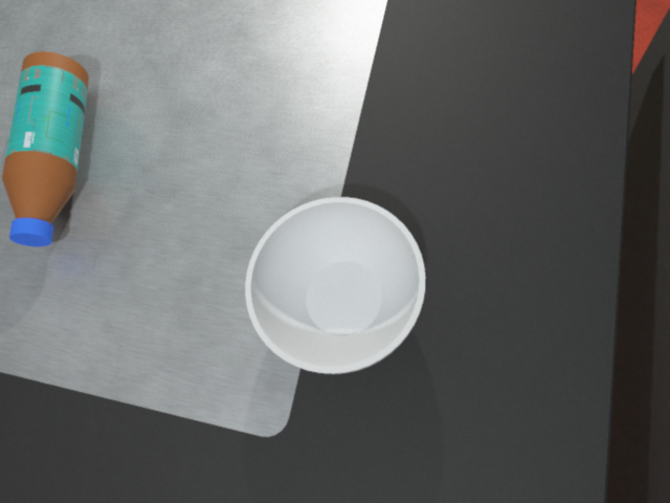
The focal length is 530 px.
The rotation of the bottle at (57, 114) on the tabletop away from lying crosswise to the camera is 87°.
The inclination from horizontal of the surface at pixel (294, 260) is 49°.
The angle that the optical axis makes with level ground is 68°.
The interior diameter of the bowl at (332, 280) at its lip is 112 mm.
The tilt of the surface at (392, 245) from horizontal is 59°.
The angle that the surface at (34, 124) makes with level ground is 18°.
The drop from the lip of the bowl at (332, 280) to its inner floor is 46 mm.
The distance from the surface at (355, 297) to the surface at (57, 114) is 296 mm.
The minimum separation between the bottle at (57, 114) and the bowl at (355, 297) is 186 mm.
